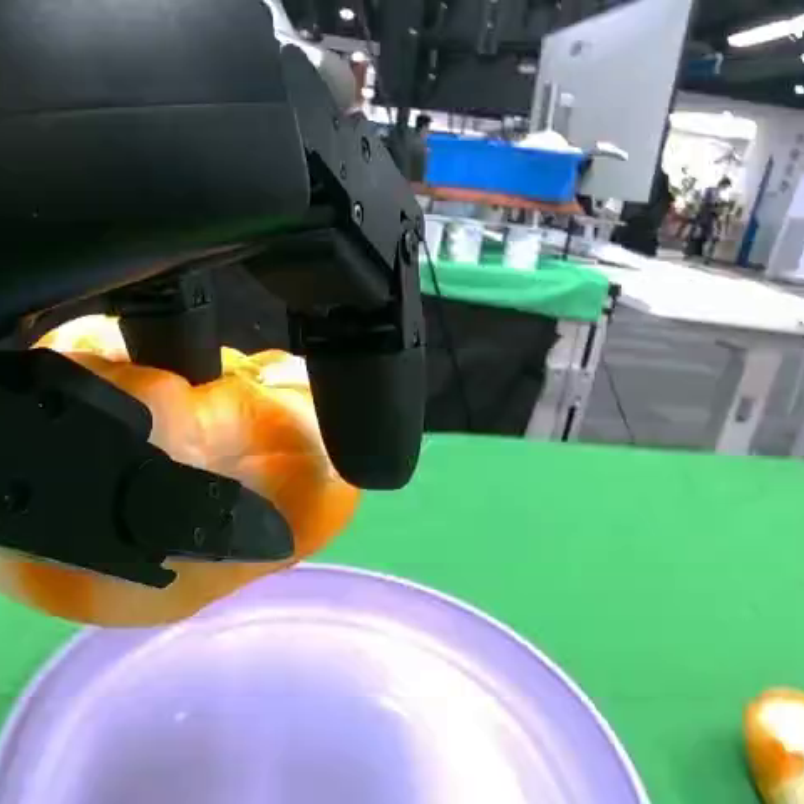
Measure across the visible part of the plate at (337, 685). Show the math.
Real size ≈ 18.8 cm
Edge pixels: (30, 684), (573, 684)
Size in the image = 573 - 30 = 543 px
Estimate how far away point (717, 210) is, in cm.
428.2
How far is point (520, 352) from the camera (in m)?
0.977
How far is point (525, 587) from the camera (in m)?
0.343
